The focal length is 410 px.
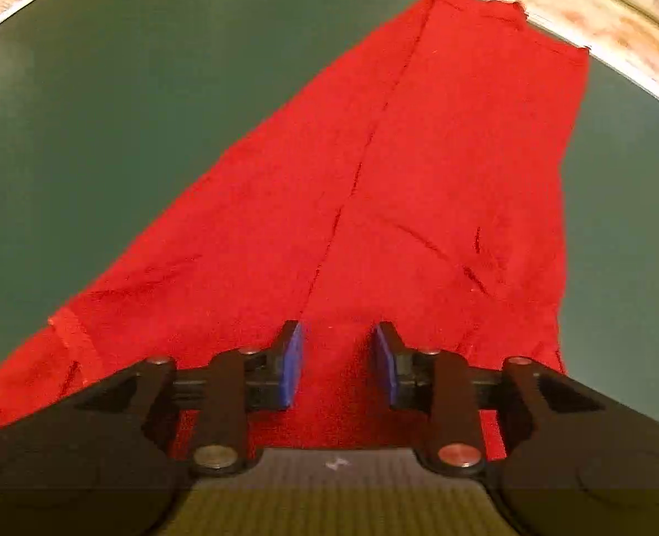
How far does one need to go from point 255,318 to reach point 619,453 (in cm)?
15.7

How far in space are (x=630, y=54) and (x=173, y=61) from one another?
0.514 meters

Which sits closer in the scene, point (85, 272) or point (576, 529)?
point (576, 529)

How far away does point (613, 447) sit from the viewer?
0.052 meters

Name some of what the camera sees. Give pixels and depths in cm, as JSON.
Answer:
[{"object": "red garment", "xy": [391, 208], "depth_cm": 21.2}, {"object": "dark green table", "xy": [86, 120], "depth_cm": 27.9}]

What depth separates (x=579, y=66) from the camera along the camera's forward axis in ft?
0.998

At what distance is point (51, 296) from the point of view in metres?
0.210

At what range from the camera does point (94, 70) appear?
312mm

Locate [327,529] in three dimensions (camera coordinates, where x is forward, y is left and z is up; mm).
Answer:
(44, 0, -32)

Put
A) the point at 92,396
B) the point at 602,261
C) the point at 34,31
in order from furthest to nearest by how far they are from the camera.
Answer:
1. the point at 34,31
2. the point at 602,261
3. the point at 92,396

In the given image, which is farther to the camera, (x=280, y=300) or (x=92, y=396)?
(x=280, y=300)

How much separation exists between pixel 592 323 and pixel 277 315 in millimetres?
176

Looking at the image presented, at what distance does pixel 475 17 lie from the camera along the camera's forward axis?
31.8 cm

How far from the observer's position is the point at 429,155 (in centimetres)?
23.2

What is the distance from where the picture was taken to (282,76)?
294 mm

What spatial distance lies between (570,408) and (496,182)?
17.9 cm

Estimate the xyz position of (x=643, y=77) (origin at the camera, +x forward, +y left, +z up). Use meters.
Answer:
(0.338, -0.357, 0.210)

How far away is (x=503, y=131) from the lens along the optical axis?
24.6 centimetres
